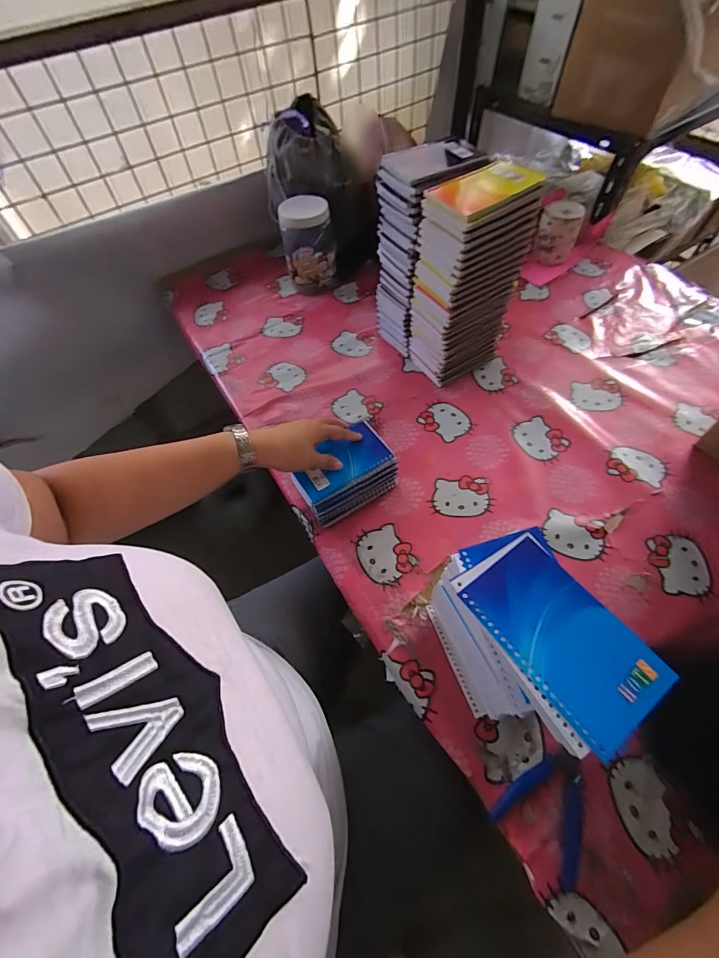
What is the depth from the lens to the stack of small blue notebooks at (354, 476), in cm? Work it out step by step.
Edge pixels: (302, 498), (388, 447)
Actual size across the view ≈ 14.4 cm
Size in the image = √((388 − 302)² + (498 − 447)²) = 100 px
Focal length ≈ 400 px
Depth = focal length × actual size / size in the image = 400 × 14.4 / 100 = 57.6 cm
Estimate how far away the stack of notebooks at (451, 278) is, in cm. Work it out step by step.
Edge pixels: (444, 140), (444, 385)
Actual size across the view ≈ 39.5 cm
Size in the image = 385 − 140 = 245 px
Depth = focal length × actual size / size in the image = 400 × 39.5 / 245 = 64.5 cm
